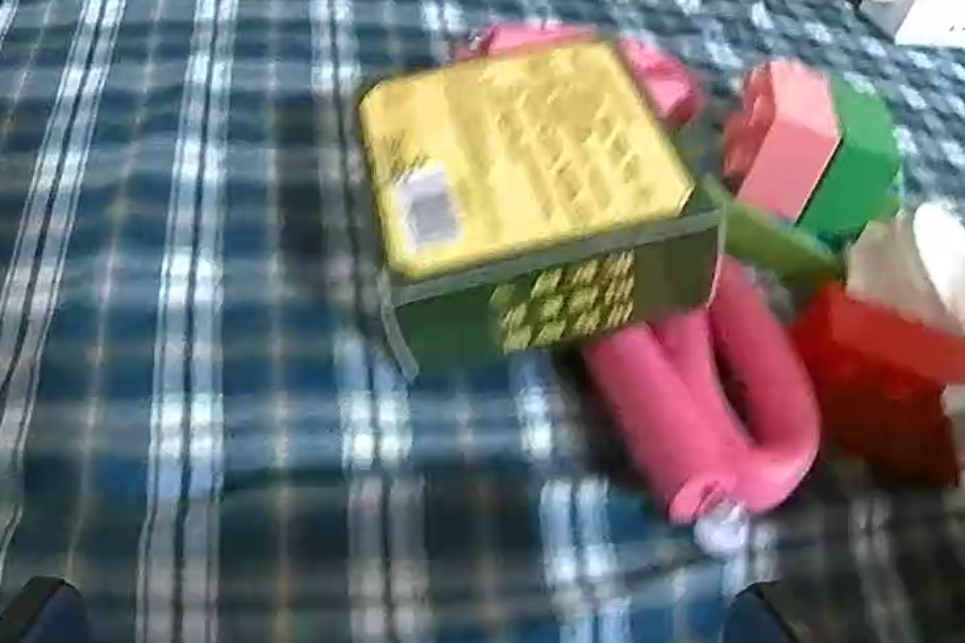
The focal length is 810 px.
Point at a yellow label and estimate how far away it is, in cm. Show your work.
Position in the image: (536, 148)
Endpoints: (374, 186), (655, 120)
Size in pixels = √((655 - 374)² + (186 - 120)²) = 289 px
Actual size ≈ 6.0 cm
Depth = focal length × actual size / size in pixels = 810 × 6.0 / 289 = 16.8 cm
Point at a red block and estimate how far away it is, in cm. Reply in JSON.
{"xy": [880, 368], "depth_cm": 16.0}
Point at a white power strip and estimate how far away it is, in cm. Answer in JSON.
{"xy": [939, 5], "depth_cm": 33.0}
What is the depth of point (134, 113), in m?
0.207
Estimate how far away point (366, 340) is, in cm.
17.5
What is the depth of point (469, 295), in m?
0.150
